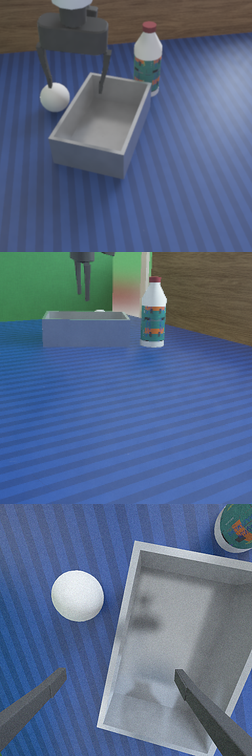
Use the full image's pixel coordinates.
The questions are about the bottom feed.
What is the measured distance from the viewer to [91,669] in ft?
0.834

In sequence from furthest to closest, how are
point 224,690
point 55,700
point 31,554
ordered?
point 55,700, point 31,554, point 224,690

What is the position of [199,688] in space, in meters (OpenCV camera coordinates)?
(0.117, 0.093, 0.233)

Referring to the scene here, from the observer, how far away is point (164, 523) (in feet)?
0.651

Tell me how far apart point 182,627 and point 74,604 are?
0.155 meters

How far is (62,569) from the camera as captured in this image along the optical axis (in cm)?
22.7

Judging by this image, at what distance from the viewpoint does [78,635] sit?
0.245m

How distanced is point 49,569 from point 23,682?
0.214m

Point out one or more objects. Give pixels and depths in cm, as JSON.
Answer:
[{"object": "bin", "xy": [178, 632], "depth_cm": 22.1}, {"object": "ball", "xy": [77, 595], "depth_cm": 16.6}]

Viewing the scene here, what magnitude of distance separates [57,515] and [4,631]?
0.692 feet

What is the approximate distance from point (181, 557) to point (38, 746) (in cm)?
42.3

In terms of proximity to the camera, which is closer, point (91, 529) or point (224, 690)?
point (224, 690)

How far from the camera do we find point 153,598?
216 millimetres

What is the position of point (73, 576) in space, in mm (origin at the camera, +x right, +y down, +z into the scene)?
(-61, -62, 169)

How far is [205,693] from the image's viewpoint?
212mm

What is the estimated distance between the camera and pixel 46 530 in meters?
0.218

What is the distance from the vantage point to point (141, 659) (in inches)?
9.31

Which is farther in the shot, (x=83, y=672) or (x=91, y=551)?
(x=83, y=672)
